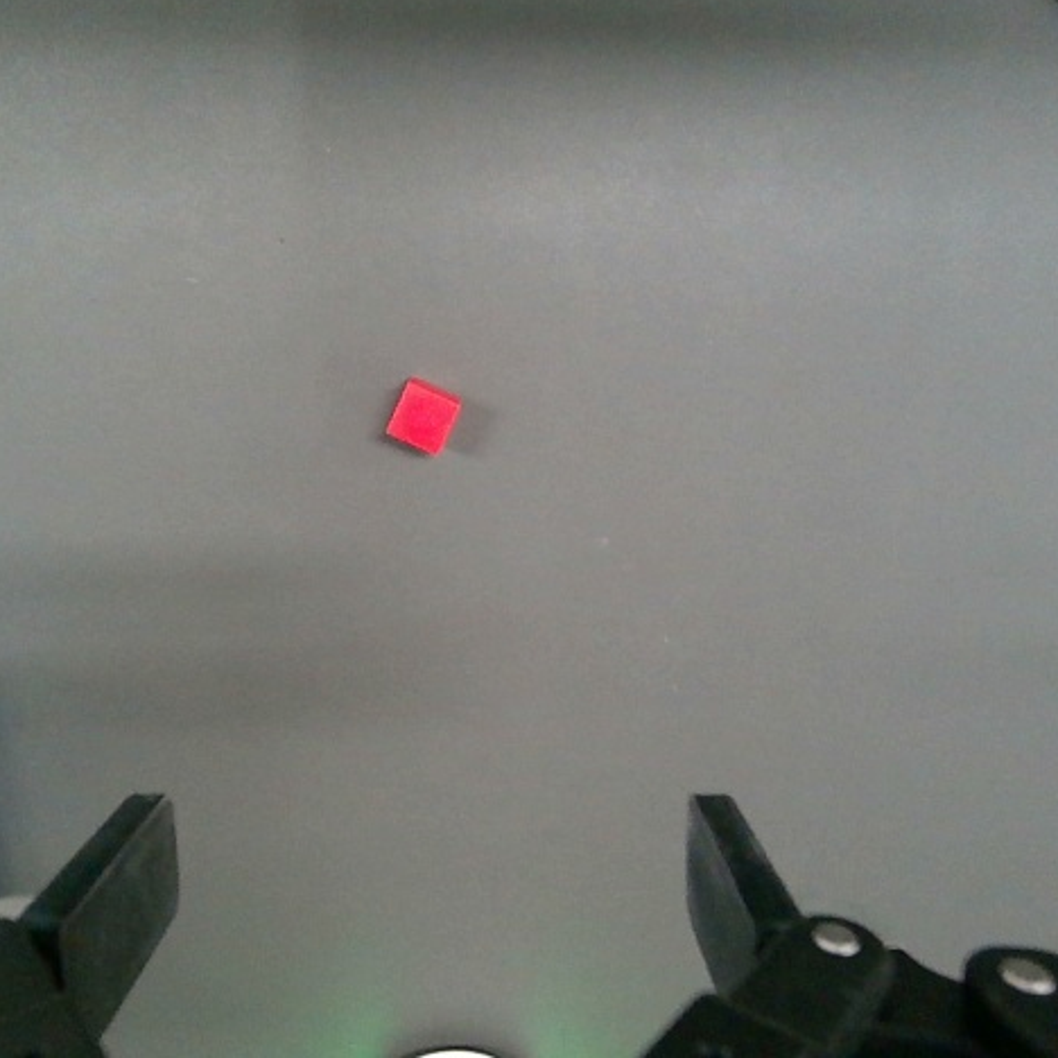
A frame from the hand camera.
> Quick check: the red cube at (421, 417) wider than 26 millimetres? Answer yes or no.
yes
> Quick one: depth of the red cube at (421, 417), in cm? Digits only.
55
